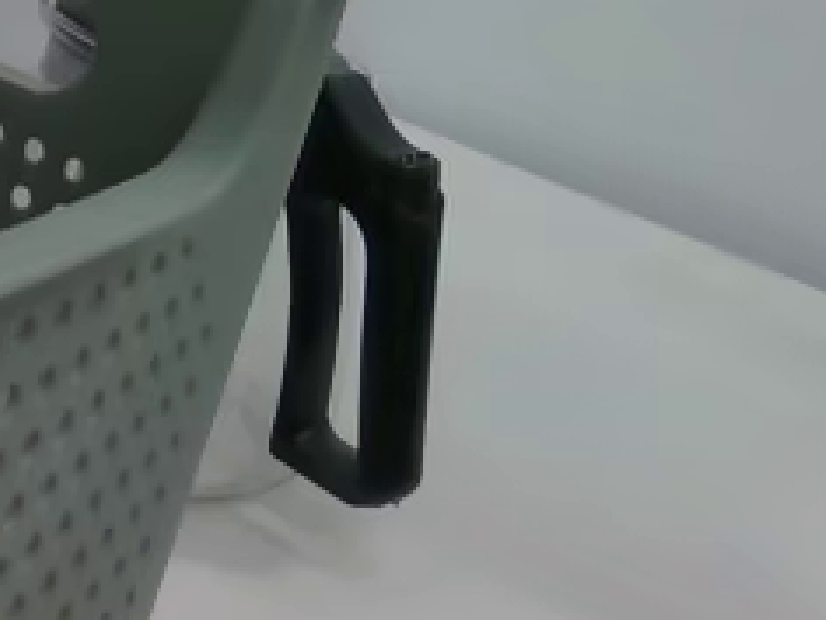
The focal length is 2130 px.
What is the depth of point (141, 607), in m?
0.38
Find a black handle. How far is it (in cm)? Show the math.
Location: (362, 166)
Endpoints: (341, 498), (374, 96)
Size in pixels = √((374 − 341)² + (498 − 96)²) = 403 px
True size ≈ 10.5 cm
Depth = focal length × true size / size in pixels = 2130 × 10.5 / 403 = 55.5 cm
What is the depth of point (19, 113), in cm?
43.2
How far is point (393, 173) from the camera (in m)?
0.53
